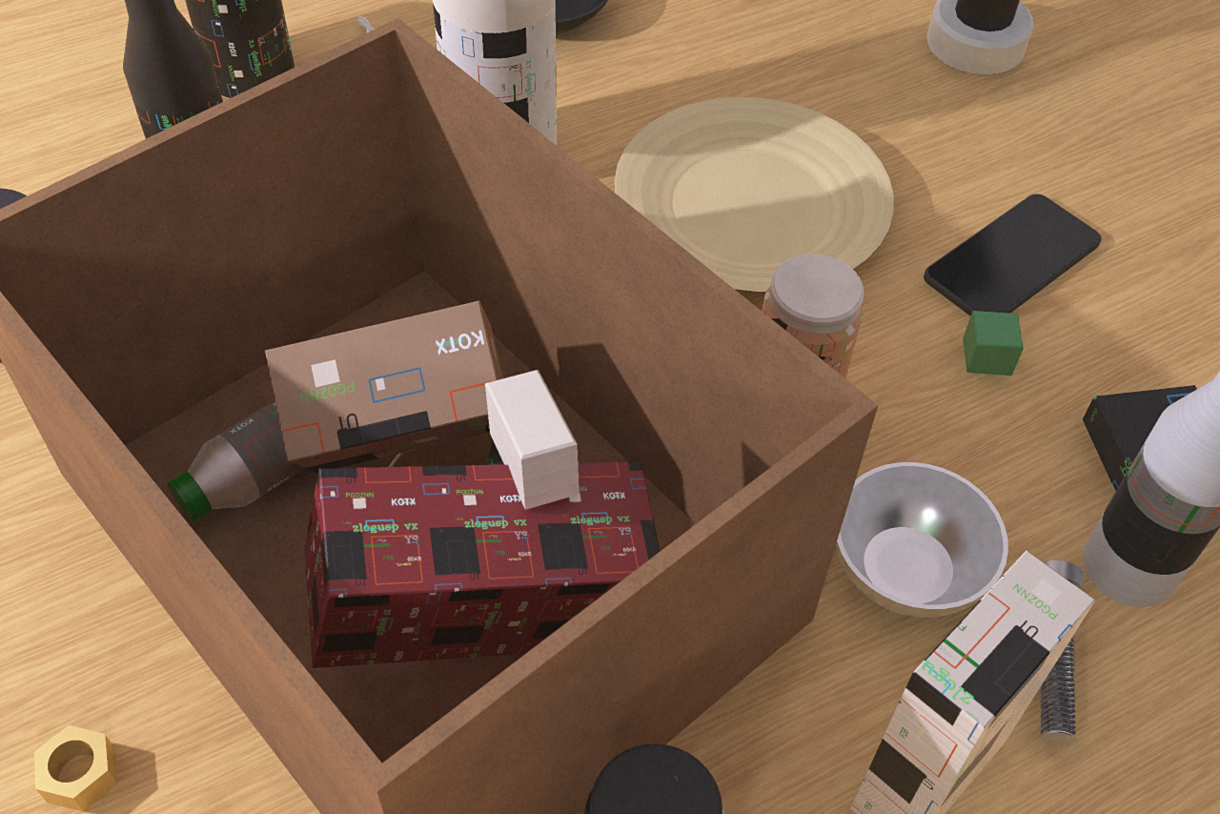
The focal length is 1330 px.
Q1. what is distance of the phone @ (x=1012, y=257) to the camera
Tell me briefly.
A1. Estimated at 1.015 metres.

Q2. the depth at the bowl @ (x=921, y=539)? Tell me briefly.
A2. Approximately 0.864 metres.

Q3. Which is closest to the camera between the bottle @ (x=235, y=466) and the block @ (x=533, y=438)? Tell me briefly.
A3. The block is closer.

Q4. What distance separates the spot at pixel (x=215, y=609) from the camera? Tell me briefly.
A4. Looks like 0.623 metres.

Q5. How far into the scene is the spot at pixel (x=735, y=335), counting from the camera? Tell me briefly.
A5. About 0.708 metres from the camera.

